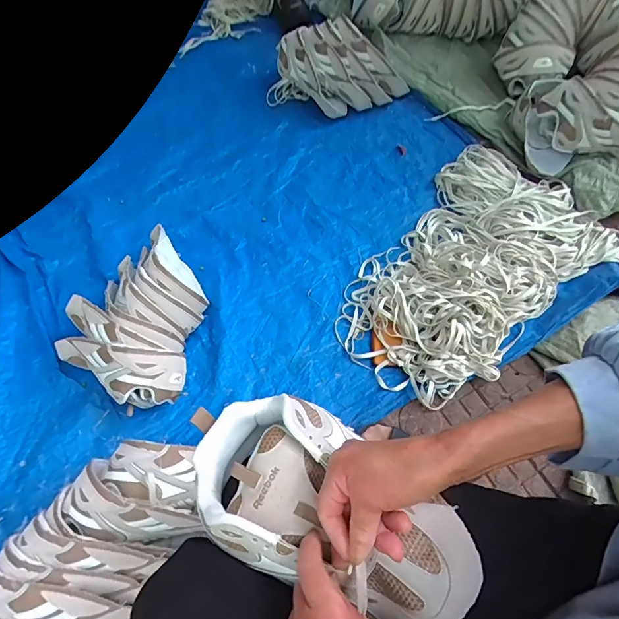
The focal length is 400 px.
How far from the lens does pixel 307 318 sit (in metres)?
0.84

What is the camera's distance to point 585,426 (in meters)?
0.27

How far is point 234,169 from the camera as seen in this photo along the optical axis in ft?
3.49

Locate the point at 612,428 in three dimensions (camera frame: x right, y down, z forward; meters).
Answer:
(0.206, 0.081, 0.270)

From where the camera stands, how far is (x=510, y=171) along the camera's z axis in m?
0.93

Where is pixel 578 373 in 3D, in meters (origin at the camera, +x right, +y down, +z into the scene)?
(0.194, 0.047, 0.287)

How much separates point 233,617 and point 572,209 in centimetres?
98.5

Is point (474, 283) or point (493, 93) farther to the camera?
point (493, 93)

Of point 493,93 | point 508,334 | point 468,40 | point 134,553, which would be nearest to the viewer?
point 134,553

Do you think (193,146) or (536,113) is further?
(193,146)

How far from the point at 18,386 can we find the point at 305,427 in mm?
734

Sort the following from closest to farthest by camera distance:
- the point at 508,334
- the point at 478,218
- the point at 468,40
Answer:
the point at 508,334 → the point at 478,218 → the point at 468,40

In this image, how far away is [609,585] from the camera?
28.4 cm

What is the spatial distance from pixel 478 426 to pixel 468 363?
498 mm

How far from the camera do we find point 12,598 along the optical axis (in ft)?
1.63

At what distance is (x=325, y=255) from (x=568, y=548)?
2.252 ft

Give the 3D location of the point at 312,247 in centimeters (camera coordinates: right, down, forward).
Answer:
(0.7, -13.9, 92.3)

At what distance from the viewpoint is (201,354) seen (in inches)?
31.89

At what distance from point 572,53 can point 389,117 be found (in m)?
0.45

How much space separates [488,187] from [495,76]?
39.2 cm

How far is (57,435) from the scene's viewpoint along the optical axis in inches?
29.48

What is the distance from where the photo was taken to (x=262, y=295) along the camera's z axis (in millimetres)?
873

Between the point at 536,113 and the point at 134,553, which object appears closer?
the point at 134,553
